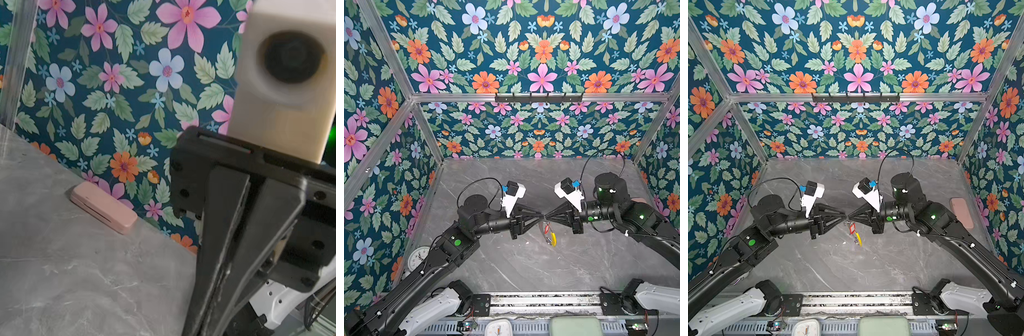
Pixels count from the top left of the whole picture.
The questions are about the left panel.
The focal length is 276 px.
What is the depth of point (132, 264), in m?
0.620
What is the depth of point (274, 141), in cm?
14.6
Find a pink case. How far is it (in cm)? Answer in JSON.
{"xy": [103, 207], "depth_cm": 67.0}
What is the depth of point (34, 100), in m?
0.784
